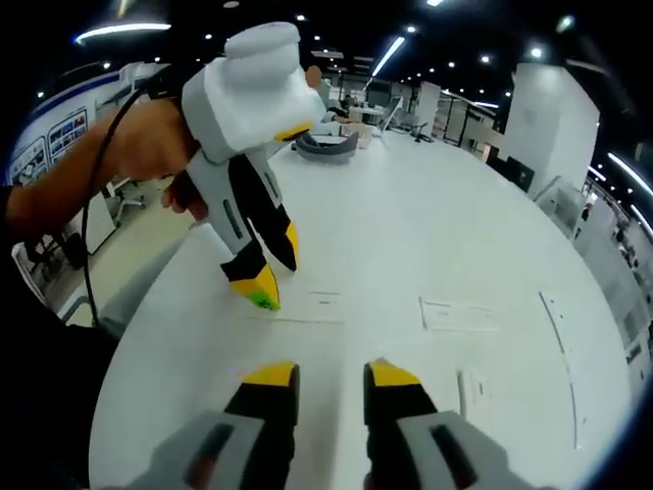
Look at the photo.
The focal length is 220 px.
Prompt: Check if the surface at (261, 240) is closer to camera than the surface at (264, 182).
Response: Nope

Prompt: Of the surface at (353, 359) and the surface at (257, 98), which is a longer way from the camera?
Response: The surface at (353, 359)

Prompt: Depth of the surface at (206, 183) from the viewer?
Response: About 10.0 centimetres

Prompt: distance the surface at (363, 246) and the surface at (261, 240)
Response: About 13.1 centimetres

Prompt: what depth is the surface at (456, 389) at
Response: About 14.3 centimetres

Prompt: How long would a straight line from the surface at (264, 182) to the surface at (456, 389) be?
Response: About 24.8 centimetres

